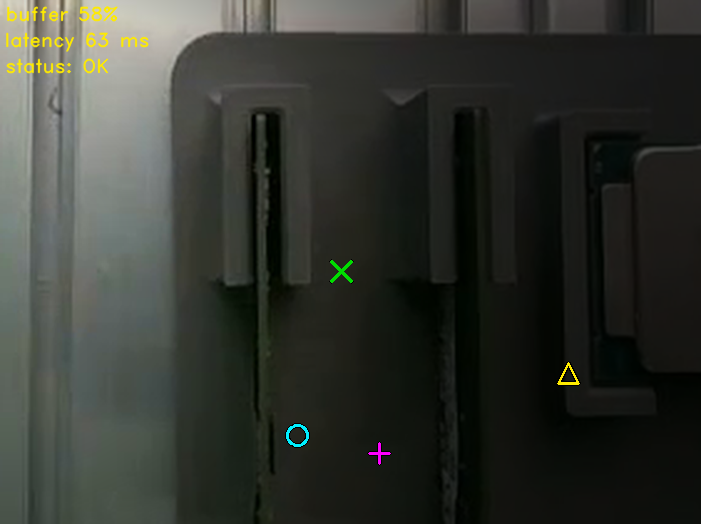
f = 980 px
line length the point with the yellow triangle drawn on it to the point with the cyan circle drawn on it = 53 millimeters
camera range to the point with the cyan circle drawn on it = 193 millimeters
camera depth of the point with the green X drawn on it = 194 millimeters
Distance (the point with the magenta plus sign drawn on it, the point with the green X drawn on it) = 36 millimeters
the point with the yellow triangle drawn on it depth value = 192 millimeters
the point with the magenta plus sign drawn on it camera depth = 195 millimeters
